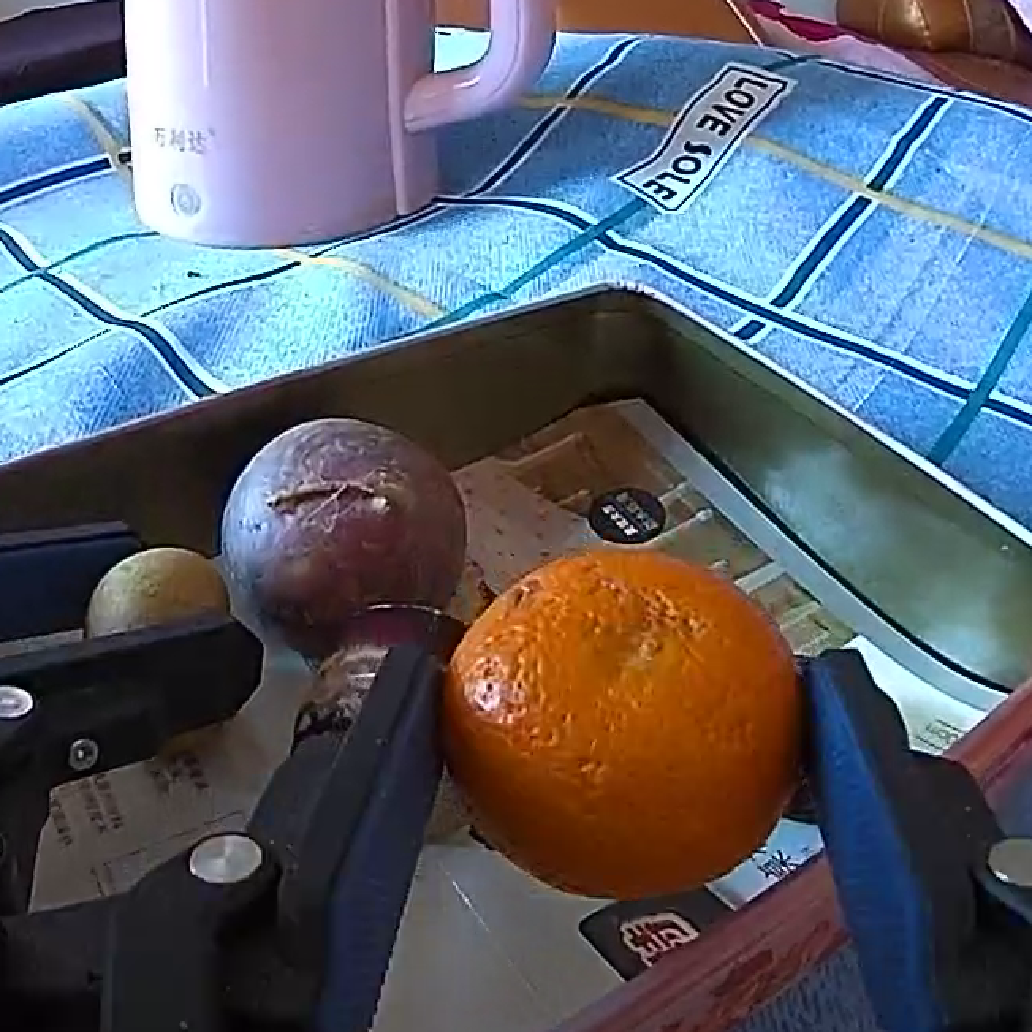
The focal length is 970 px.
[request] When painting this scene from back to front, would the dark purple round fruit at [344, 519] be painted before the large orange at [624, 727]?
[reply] yes
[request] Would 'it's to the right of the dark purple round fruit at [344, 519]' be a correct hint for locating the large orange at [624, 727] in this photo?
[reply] yes
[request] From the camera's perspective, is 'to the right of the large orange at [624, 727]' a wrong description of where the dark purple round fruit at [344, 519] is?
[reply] yes
